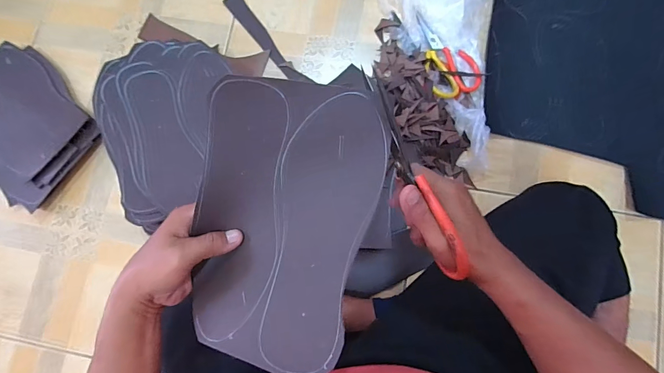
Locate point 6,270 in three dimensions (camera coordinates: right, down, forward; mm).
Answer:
(-579, 149, 615)

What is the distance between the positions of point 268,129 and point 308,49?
0.392m

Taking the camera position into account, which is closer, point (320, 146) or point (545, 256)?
point (320, 146)

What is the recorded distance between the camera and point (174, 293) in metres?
0.344

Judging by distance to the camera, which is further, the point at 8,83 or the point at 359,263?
the point at 8,83

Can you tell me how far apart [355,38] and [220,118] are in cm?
43.2

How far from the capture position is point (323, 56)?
67.7 cm

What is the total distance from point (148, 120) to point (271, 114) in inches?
12.36

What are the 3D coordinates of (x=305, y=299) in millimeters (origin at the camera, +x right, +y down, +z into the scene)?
(-23, 100, 311)

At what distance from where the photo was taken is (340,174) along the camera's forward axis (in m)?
0.332

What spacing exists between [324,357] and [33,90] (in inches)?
29.30

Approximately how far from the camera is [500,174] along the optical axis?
628 mm

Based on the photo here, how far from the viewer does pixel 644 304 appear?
570 mm

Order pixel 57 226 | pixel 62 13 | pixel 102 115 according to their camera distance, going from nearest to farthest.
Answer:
1. pixel 102 115
2. pixel 57 226
3. pixel 62 13

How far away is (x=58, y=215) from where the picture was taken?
0.641 metres

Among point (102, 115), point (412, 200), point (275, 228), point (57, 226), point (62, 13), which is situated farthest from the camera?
point (62, 13)

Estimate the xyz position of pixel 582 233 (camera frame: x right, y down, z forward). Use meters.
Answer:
(0.321, 0.060, 0.460)

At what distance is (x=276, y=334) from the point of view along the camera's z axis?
0.303 meters

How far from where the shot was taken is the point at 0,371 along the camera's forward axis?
59.7 centimetres

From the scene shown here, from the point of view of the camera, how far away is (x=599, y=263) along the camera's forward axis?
0.462 metres

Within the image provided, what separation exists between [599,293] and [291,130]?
0.440 meters

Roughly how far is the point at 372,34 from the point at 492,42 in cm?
22.0

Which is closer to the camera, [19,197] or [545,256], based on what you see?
[545,256]
